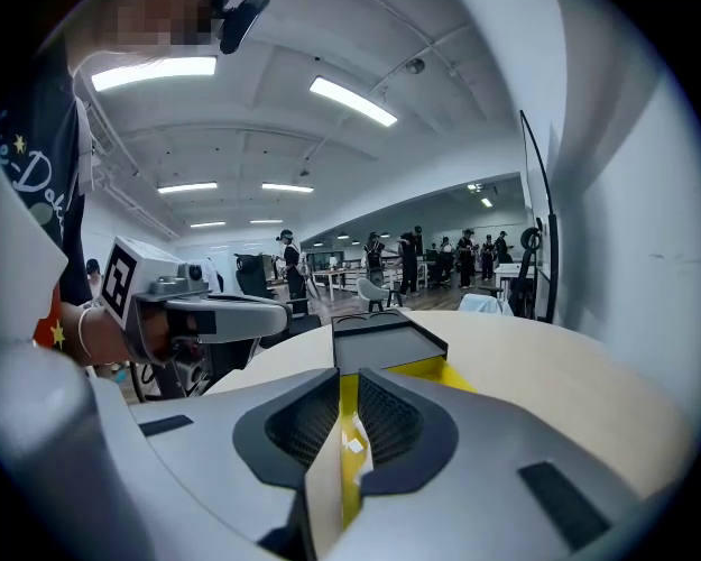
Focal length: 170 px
> Tell me by how much the surface at (220, 164) is farther from the camera than the surface at (457, 348).
2.44 meters
> Work out how far the surface at (425, 265) is from the camera's viewpoint.
4.31 meters
> whether the surface at (209, 270) is farther from the viewer than the surface at (343, 301)
Return a boolean.
false
> How far into the scene is the surface at (226, 146), counting from the camera?
2.35 meters
> Depth estimate for the surface at (402, 147), please.
2.88 meters
